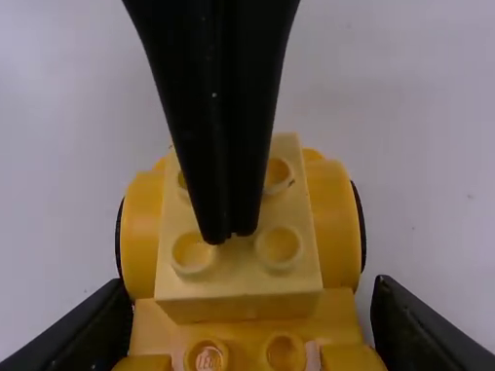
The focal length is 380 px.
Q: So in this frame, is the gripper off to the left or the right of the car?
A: Left.
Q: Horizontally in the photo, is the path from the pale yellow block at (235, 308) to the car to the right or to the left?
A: Right.
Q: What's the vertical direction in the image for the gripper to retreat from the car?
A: Down.
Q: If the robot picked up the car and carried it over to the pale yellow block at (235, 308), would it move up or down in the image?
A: Down.
